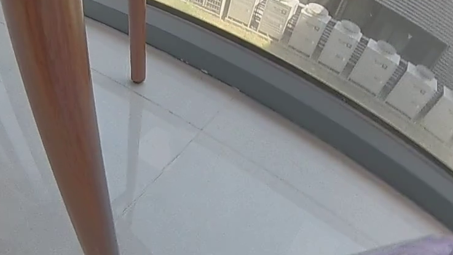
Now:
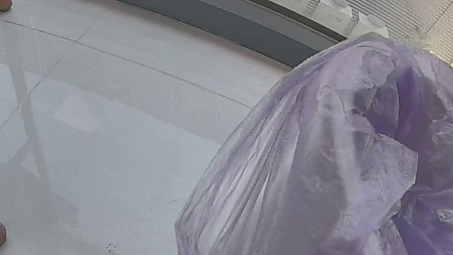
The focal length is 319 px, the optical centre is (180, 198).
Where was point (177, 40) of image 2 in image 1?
[289, 142]
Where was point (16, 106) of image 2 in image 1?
[145, 186]
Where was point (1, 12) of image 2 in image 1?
[134, 83]
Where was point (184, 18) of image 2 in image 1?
[297, 120]
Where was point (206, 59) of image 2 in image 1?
[312, 166]
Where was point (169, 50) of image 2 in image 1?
[281, 152]
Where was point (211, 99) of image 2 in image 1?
[313, 208]
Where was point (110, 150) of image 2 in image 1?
[224, 245]
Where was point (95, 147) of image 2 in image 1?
[211, 240]
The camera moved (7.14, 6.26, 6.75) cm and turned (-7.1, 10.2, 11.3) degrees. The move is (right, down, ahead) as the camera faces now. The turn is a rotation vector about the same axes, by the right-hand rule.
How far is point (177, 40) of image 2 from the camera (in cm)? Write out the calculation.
In image 1: (289, 142)
Lens distortion: too large to triangulate
Depth by eye ≈ 48.7 cm
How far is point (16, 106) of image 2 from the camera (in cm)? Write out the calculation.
In image 1: (145, 186)
Lens distortion: too large to triangulate
Depth by eye ≈ 37.3 cm
